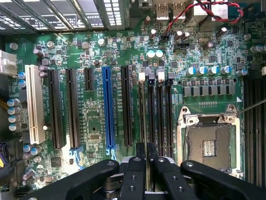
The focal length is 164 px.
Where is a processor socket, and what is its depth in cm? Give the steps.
Pixel: (209, 143)
Endpoints: (176, 143), (239, 140)
Span in pixels = √((239 − 176)² + (143 − 140)²) = 63 px
Physical span ≈ 7.7 cm
Depth = focal length × physical span / span in pixels = 164 × 7.7 / 63 = 20.0 cm
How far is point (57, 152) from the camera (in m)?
0.194
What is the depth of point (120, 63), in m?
0.191
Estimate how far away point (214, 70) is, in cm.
18.5
